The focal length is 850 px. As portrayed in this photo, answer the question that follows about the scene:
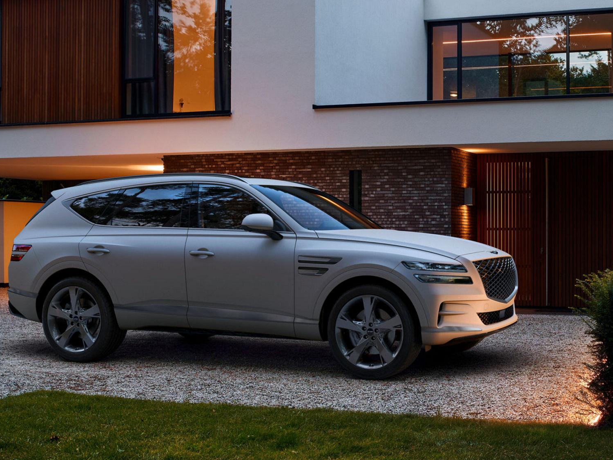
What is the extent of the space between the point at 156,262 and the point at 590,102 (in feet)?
24.6

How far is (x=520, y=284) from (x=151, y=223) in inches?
350

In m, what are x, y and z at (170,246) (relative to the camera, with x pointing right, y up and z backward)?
(-1.31, -0.16, -8.13)

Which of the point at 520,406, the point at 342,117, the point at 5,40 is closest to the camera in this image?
the point at 520,406

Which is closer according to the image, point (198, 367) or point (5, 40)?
point (198, 367)

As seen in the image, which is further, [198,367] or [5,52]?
[5,52]

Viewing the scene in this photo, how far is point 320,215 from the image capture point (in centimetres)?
816

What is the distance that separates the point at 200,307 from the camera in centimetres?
800

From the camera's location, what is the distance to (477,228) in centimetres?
1545

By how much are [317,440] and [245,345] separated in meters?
4.83

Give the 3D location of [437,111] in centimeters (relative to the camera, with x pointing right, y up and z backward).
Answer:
(201, 182, -1312)

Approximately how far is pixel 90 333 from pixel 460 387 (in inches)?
147

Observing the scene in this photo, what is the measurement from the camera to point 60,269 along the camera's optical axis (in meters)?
8.52

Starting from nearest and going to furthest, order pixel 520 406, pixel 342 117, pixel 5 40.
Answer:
pixel 520 406
pixel 342 117
pixel 5 40

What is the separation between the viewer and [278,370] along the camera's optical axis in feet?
26.4

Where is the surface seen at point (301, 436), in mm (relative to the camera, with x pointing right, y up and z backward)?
(-33, -1271, -5197)

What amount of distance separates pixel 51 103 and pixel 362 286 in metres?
10.1

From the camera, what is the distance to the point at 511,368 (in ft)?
26.6

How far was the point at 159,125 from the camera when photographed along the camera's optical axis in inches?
569

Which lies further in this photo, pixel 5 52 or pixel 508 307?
pixel 5 52

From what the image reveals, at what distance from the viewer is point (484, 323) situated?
745cm

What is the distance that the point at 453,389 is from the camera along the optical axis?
7.04 metres

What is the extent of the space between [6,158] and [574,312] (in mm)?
12398
